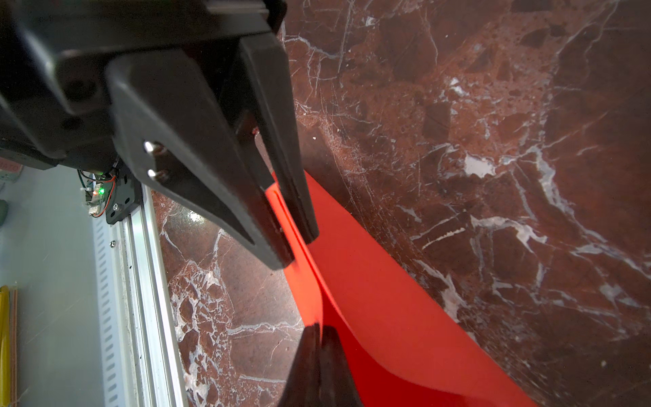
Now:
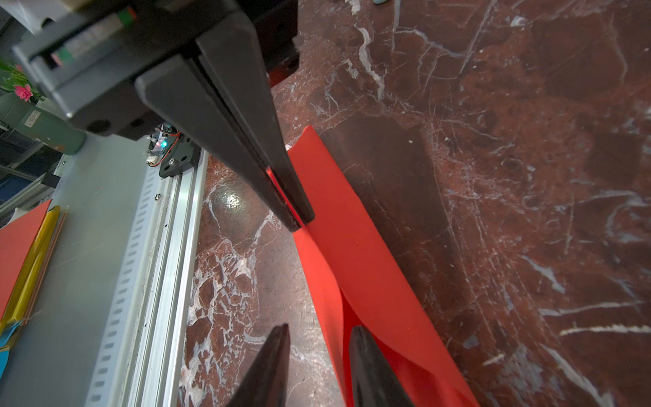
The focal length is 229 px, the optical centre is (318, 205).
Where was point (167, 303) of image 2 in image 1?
[154, 332]
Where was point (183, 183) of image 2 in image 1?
[134, 223]
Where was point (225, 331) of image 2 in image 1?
[211, 333]
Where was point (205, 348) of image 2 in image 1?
[199, 353]
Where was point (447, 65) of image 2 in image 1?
[328, 67]
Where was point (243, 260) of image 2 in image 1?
[210, 273]
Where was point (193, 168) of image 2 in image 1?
[140, 206]
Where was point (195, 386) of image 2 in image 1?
[199, 384]
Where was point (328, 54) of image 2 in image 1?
hidden
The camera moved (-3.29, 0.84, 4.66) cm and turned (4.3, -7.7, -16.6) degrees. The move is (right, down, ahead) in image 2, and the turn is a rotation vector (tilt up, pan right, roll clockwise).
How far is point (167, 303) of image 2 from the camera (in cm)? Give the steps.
Same point in image 1: (154, 332)
Lens distortion: small, but non-square pixels can throw off triangulation
Depth ≈ 24.1 cm
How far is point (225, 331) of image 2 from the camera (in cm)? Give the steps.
Same point in image 1: (211, 333)
Lens distortion: small, but non-square pixels can throw off triangulation
Depth ≈ 19.9 cm
